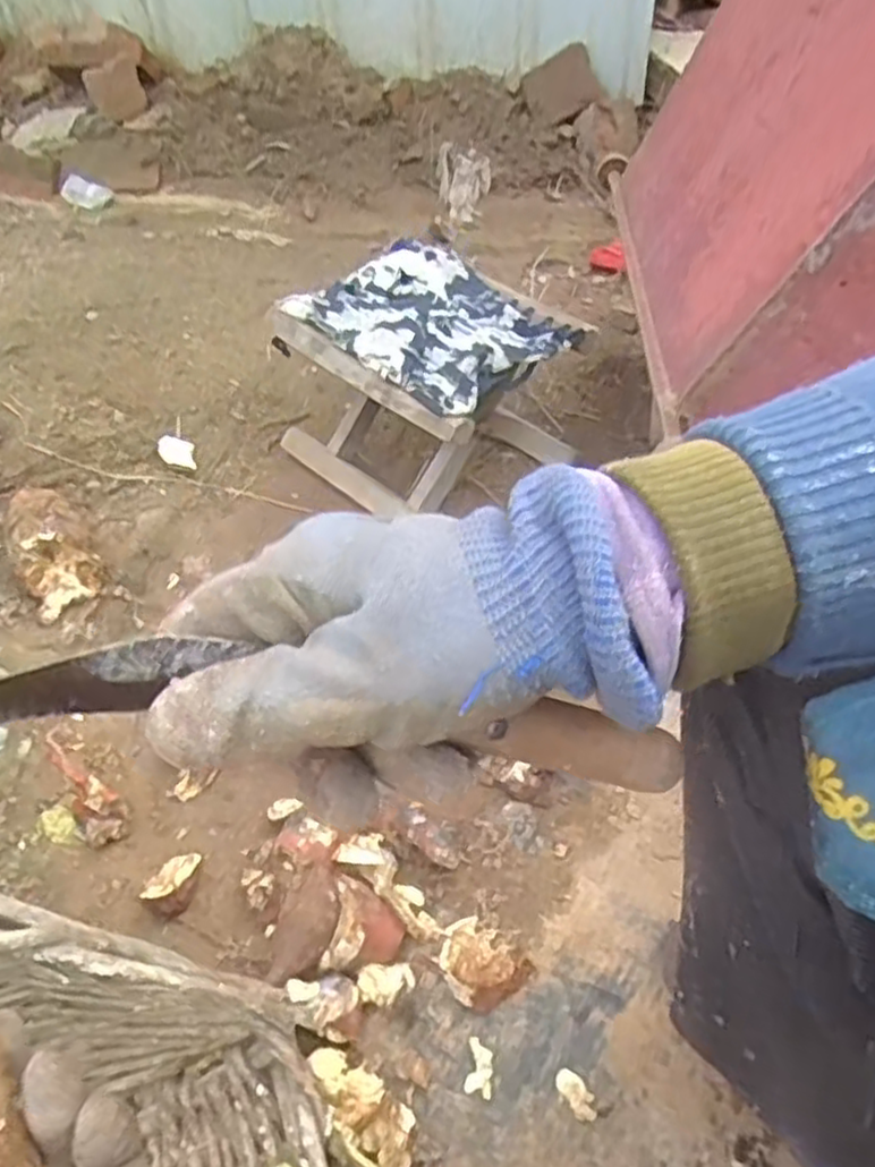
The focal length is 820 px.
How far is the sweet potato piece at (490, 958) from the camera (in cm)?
60.6
